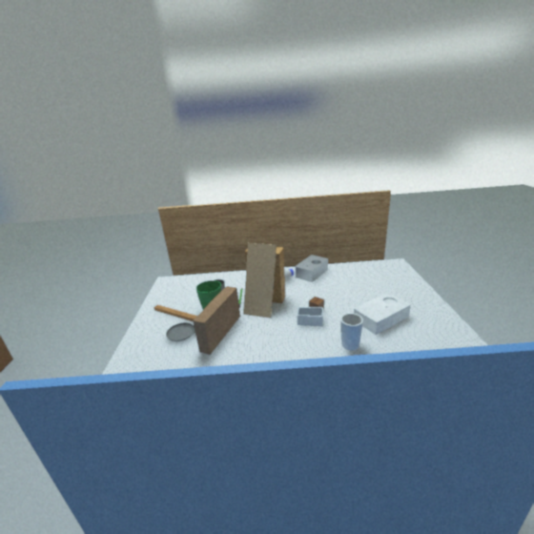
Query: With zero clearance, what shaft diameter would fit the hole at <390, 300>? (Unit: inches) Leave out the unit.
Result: 1.7
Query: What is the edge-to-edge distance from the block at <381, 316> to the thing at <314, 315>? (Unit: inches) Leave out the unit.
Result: 3.7
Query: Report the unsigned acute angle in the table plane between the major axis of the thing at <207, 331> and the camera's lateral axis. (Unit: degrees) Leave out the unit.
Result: 68
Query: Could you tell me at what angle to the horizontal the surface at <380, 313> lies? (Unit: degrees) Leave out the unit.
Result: 1
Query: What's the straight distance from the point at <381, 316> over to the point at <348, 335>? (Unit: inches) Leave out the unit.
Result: 5.8
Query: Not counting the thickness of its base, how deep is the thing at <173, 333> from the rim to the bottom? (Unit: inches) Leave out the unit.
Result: 0.4
